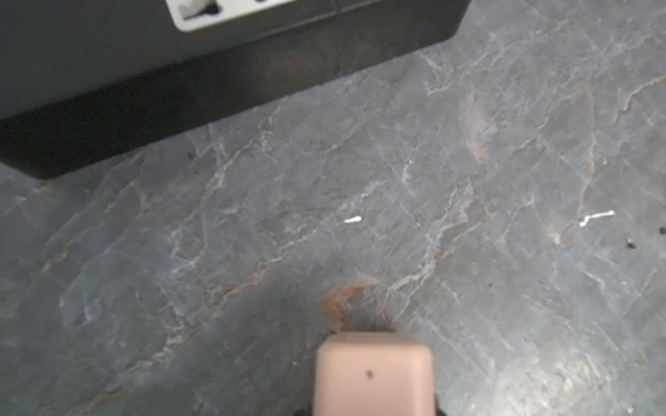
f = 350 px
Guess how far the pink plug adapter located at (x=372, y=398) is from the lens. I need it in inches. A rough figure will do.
It's about 3 inches away.
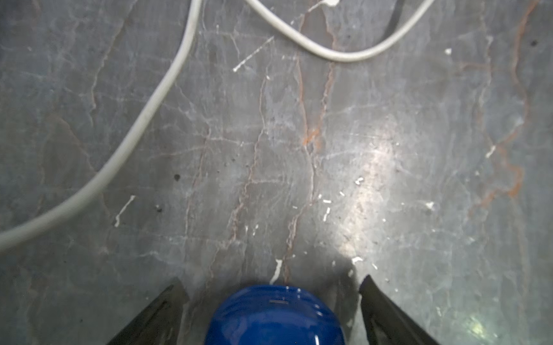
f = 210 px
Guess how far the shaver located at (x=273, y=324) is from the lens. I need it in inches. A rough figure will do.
It's about 3 inches away.
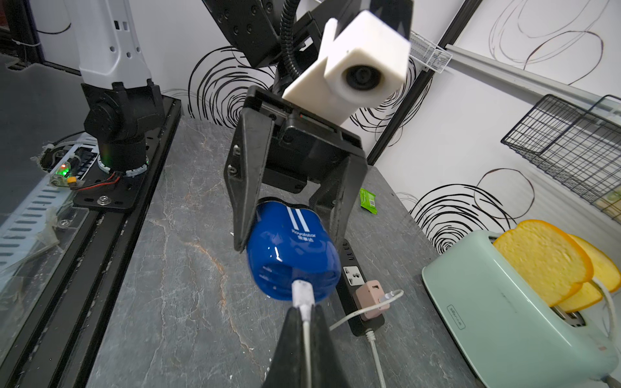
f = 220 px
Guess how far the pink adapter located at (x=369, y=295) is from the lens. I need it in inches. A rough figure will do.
It's about 13 inches away.
